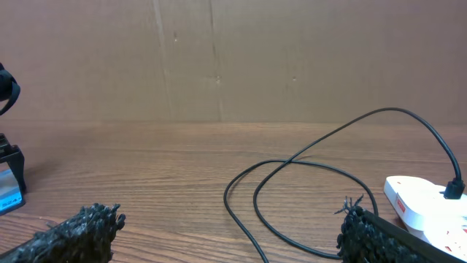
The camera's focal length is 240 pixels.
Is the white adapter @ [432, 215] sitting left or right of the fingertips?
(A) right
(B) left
(A) right
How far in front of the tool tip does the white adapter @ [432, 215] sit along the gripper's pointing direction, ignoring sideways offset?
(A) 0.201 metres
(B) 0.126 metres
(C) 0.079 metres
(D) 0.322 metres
(B) 0.126 metres
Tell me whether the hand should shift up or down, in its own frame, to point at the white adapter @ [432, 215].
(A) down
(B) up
(A) down
